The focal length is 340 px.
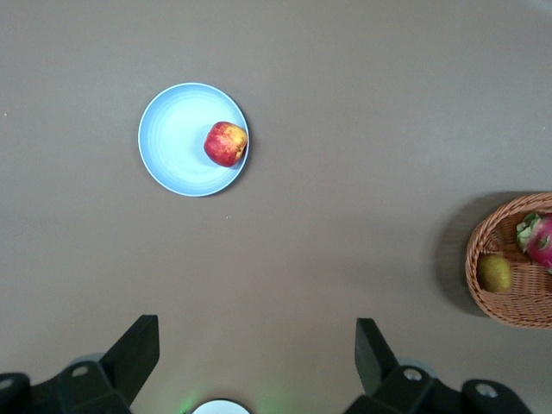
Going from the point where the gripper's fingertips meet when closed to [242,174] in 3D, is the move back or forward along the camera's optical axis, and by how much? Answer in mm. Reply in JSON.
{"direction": "forward", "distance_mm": 462}

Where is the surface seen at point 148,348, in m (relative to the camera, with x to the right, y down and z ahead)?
(-0.055, 0.058, 0.139)

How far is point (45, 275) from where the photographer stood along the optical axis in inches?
26.15

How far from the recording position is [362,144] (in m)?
0.61

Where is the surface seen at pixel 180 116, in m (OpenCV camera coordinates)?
(-0.178, -0.171, 0.607)

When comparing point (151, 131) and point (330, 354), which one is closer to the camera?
point (151, 131)

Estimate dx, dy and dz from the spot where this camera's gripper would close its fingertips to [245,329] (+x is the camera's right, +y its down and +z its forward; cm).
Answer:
(-5.7, 17.8, 50.9)

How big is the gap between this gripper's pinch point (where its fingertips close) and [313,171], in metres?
0.48

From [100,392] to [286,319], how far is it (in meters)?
0.60

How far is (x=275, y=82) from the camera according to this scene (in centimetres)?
60.0

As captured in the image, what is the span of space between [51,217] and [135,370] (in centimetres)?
65.0

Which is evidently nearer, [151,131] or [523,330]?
[151,131]

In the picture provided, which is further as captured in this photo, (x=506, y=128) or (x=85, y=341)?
(x=85, y=341)

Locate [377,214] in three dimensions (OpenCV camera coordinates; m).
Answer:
(0.187, 0.007, 0.633)

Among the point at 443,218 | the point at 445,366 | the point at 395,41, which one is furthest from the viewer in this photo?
the point at 445,366

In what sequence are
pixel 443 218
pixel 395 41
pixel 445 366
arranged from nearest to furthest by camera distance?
pixel 395 41 → pixel 443 218 → pixel 445 366

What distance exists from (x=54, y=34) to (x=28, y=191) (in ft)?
0.97

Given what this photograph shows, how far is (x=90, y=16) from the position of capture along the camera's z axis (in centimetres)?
58.8

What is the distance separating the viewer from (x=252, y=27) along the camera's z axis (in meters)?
0.59

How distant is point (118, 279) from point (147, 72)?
0.40 m

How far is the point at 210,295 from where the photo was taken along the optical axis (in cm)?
66.4

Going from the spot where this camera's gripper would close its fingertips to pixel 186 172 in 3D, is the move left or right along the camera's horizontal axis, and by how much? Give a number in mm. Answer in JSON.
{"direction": "left", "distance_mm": 160}

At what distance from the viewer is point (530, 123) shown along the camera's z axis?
60.2 cm

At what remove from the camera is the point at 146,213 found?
2.102ft

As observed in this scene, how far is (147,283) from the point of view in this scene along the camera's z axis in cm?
66.2

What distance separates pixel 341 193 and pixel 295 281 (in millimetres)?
193

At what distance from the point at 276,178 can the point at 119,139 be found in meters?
0.30
